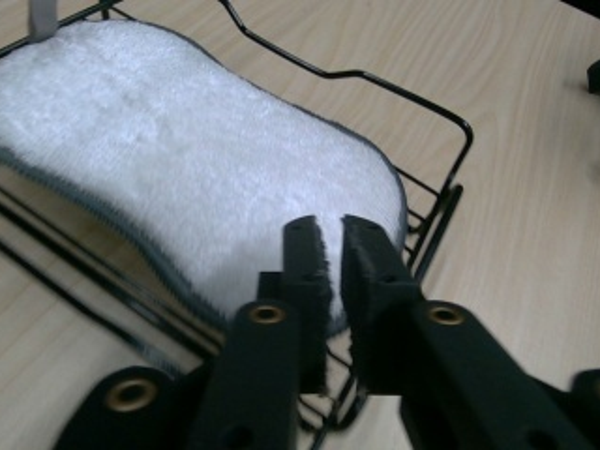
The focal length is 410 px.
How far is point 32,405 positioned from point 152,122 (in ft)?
0.355

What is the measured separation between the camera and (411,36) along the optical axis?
0.307 metres

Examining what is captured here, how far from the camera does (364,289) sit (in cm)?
8.1

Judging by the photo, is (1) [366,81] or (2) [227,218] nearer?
(2) [227,218]

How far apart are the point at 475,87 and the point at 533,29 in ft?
0.398

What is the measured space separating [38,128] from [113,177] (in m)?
0.035

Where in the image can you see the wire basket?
(435, 199)

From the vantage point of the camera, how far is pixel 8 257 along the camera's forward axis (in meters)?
0.160

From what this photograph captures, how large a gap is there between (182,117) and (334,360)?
115 mm

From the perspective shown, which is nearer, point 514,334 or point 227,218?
point 227,218

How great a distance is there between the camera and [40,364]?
143 millimetres

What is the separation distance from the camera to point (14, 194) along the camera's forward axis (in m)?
0.175

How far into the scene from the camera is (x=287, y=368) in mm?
58

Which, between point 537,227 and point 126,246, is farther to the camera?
point 537,227

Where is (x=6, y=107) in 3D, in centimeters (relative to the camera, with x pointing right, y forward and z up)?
(-10.7, 14.5, 4.3)

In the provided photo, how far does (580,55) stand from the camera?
342 millimetres

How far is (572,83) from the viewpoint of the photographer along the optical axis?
317mm

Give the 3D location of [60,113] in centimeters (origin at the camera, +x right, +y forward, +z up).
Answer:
(-8.9, 14.9, 4.1)
